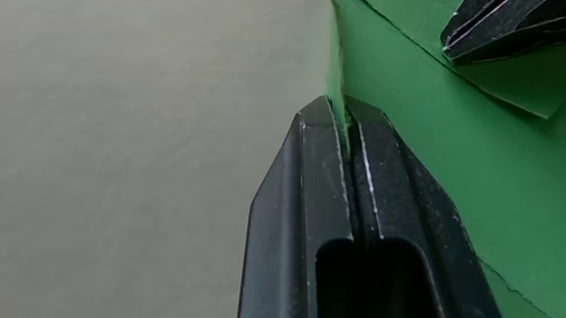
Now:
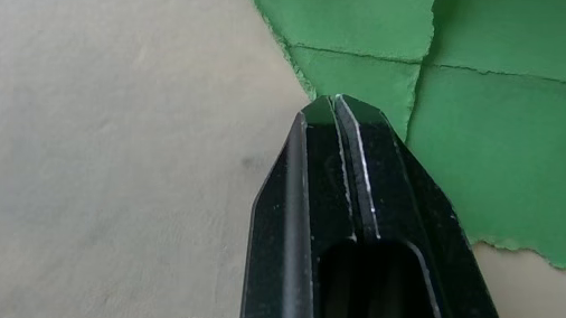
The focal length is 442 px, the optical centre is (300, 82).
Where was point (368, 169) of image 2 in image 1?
on the gripper
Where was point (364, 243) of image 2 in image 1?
on the gripper
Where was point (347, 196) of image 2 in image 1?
on the gripper
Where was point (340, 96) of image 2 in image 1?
moved
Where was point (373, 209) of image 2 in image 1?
on the gripper
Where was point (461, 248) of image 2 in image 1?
on the gripper
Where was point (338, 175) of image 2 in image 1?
on the gripper
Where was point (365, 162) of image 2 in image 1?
on the gripper
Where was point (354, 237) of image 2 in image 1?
on the gripper
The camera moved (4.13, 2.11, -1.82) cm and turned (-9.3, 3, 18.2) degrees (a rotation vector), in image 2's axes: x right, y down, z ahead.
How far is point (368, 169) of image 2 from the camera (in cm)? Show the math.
Same point in image 1: it moves with the camera, so can't triangulate
Depth ≈ 6.6 cm
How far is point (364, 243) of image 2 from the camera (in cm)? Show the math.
Same point in image 1: it moves with the camera, so can't triangulate
Depth ≈ 5.8 cm
